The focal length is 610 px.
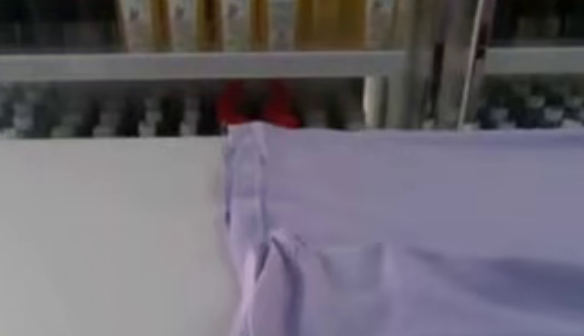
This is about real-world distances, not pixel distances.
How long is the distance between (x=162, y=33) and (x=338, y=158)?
1.971 feet

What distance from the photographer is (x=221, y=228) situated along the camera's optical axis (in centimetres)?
32.9

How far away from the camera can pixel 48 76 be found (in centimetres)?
90.9

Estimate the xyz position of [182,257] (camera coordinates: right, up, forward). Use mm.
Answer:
(-56, -46, 302)

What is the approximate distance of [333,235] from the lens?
326 millimetres

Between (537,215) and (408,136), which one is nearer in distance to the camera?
(537,215)

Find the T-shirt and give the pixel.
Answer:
(539, 259)

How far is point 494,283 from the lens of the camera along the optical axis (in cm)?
29.0

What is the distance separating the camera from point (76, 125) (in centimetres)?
106.9

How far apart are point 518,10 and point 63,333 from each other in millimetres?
921

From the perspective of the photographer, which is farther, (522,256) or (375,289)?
(522,256)

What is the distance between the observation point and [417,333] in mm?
269

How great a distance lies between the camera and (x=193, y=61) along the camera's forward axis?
92.3 cm

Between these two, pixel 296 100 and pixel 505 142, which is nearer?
pixel 505 142

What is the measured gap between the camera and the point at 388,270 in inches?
11.56

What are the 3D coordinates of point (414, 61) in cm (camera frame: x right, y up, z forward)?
(18.0, 15.6, 94.7)

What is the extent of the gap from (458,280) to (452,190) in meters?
0.102

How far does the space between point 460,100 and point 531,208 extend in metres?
0.541
